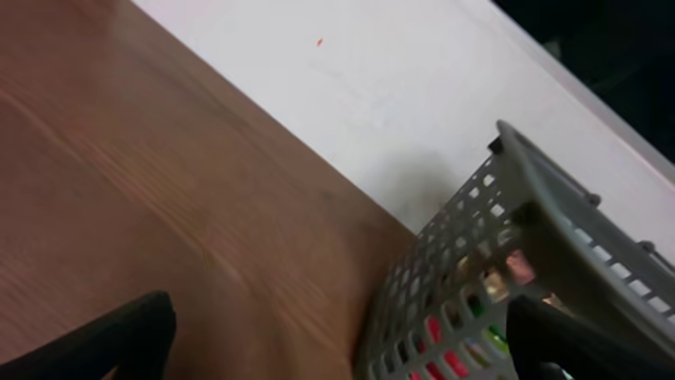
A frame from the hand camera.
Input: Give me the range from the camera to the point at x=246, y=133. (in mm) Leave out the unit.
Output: 570
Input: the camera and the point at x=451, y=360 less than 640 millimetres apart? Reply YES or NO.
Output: YES
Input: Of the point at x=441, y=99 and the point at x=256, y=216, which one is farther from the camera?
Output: point at x=441, y=99
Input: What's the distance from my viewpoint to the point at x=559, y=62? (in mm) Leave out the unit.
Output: 537
